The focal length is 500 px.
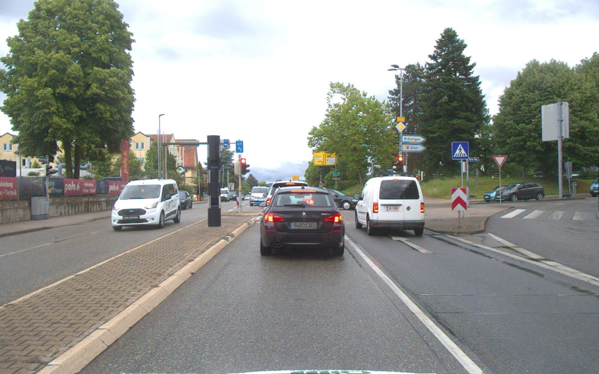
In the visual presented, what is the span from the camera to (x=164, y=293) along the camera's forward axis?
6.83 m

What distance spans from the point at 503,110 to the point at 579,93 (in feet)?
27.0

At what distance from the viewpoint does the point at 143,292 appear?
6.72 m

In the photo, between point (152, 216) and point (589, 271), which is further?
point (152, 216)

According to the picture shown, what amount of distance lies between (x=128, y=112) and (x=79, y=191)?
44.5 ft

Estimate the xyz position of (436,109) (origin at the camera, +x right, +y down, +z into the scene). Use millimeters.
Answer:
(17273, -9239, 65639)

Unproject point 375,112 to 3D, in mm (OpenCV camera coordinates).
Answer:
(8018, -7703, 56575)

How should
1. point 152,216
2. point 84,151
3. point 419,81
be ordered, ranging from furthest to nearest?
point 419,81
point 84,151
point 152,216

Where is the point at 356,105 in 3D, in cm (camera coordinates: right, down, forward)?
(633, -902, 6095)

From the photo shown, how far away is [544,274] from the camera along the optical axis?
8822 mm

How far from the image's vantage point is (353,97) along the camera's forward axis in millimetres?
59449

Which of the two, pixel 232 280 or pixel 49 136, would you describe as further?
pixel 49 136

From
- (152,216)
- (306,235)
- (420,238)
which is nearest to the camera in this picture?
(306,235)

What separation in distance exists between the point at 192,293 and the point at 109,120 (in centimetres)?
3728

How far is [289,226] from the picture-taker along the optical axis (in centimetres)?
1013

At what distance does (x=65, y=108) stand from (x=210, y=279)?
37230 millimetres

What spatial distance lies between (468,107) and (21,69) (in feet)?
162

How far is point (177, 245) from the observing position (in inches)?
467

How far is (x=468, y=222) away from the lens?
1944cm

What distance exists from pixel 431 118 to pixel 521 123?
40.1 feet

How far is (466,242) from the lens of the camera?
46.3ft

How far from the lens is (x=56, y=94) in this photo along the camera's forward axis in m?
40.9

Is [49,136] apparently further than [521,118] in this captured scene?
No
